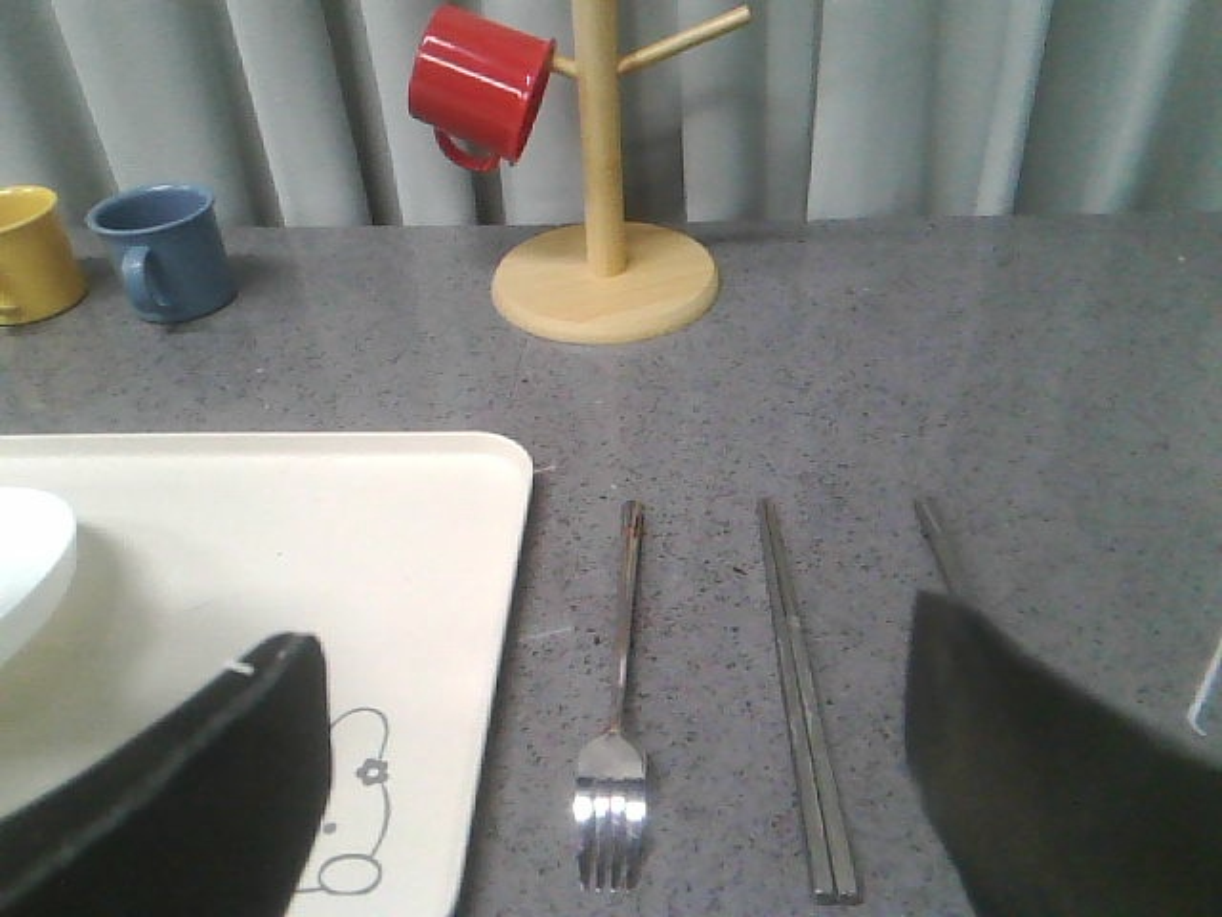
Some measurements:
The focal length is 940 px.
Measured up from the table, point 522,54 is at 0.15 m.
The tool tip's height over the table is 0.20 m.
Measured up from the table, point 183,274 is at 0.03 m.
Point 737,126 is 0.07 m above the table.
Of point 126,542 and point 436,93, point 436,93 is higher.
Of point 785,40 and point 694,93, point 694,93 is lower.
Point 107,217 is 0.06 m above the table.
